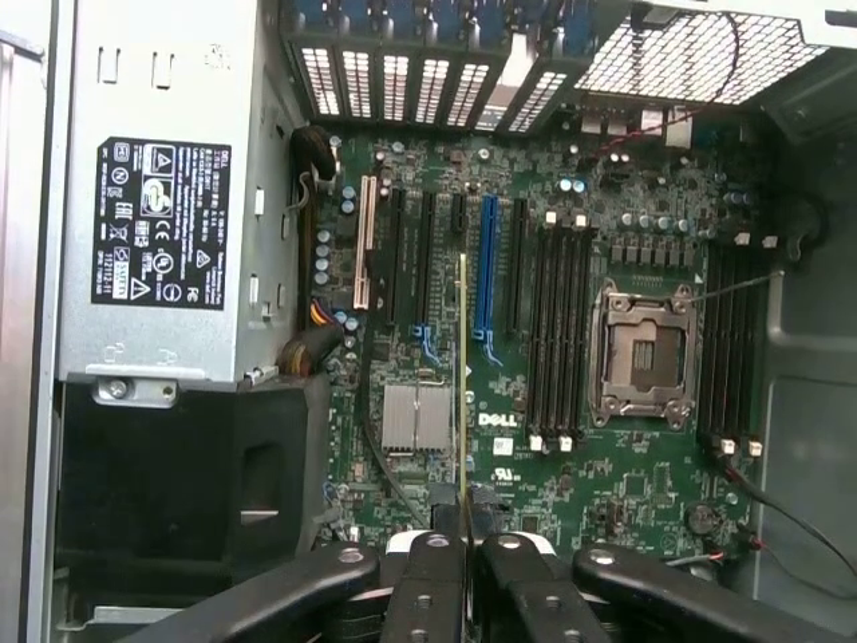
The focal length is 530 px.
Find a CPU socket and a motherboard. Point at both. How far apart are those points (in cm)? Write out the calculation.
CPU socket: pixel (644, 335), depth: about 36.6 cm
Motherboard: pixel (605, 365), depth: about 36.3 cm
Difference in the image plane: about 3.5 cm
Depth difference = 36.6 - 36.3 = 0.3 cm
Total distance = sqrt(difference in the image plane^2 + depth difference^2) = sqrt(3.5^2 + 0.3^2) = 3.5 cm
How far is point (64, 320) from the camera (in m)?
0.199
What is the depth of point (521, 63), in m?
0.260
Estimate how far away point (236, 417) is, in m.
0.204
